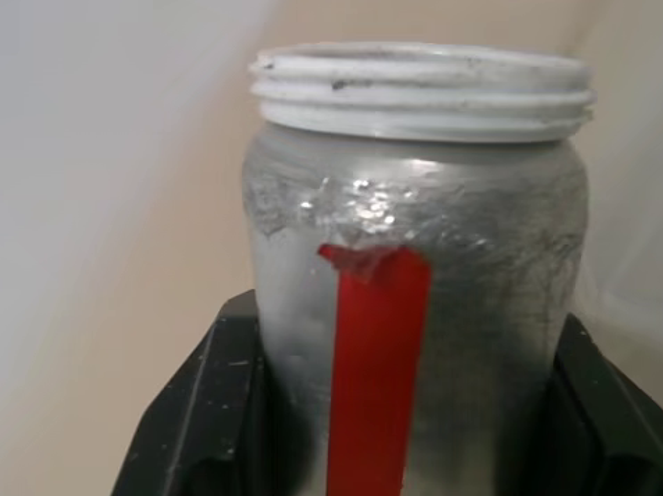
The lid — how wide is it in reality? That'd be about 10 mm.
What would a ruler say the lid is, lengthwise? Around 38 mm long.
